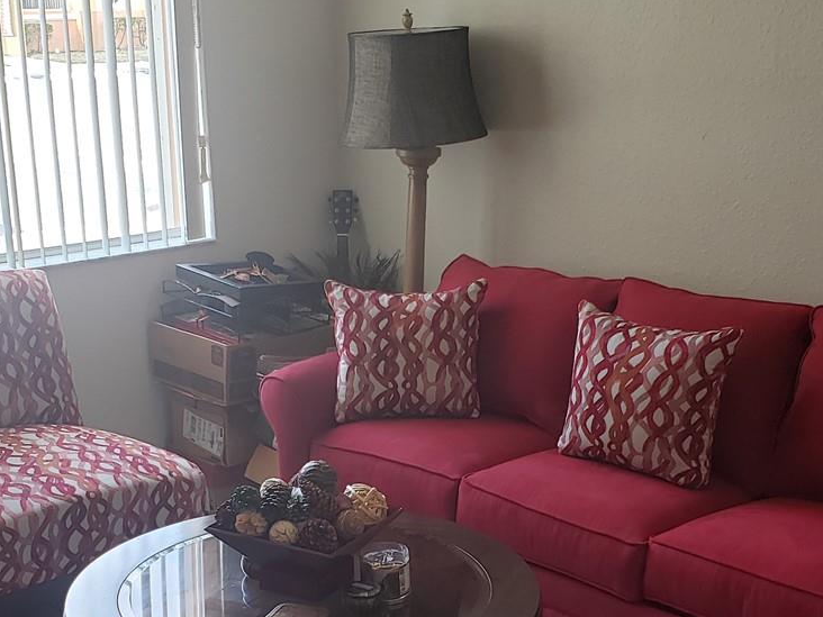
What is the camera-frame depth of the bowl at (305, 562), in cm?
272.4
